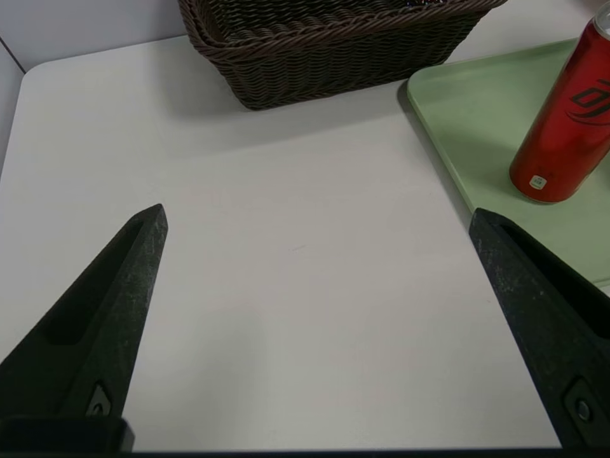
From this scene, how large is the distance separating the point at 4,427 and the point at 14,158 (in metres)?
0.462

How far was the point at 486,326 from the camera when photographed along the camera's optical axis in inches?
12.03

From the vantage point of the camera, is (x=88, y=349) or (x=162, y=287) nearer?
(x=88, y=349)

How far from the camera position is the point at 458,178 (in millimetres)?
360

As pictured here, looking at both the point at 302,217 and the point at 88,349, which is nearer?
the point at 88,349

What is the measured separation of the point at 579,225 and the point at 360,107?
227 millimetres

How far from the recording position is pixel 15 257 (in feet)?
1.163

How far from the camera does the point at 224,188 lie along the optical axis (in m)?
0.385

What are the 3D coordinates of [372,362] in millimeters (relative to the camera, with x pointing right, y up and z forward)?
(48, -95, 295)

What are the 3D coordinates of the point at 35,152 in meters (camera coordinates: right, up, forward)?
(-0.287, 0.082, 0.422)

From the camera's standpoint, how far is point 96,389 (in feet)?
0.236

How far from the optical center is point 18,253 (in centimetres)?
35.7

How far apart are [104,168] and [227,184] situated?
0.132m

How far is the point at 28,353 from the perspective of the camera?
7.0 centimetres

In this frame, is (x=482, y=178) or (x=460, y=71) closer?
(x=482, y=178)

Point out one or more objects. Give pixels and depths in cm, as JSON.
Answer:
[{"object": "dark brown basket", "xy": [319, 45], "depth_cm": 34.8}, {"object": "white table", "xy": [275, 254], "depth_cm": 34.5}, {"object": "tall red drink can", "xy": [588, 104], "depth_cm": 27.1}]

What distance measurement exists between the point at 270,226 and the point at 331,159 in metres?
0.092

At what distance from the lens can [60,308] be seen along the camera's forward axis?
8.0 centimetres
